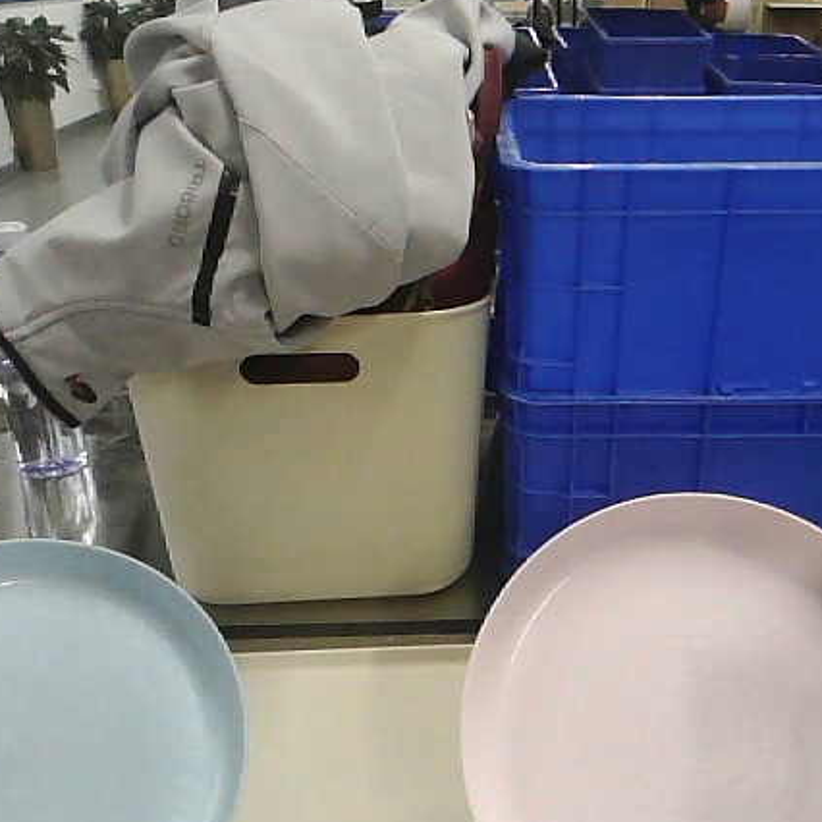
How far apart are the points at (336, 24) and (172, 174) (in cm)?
15.3
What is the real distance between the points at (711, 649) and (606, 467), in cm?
30.2
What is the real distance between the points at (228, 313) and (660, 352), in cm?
29.0
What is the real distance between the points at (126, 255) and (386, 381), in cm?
19.0
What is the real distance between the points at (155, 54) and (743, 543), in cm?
45.9
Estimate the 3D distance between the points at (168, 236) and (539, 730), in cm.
31.1
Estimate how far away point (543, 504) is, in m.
0.700
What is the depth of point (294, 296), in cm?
51.3
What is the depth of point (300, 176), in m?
0.498
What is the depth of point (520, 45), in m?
0.806
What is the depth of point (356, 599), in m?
0.712
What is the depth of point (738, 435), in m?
0.669
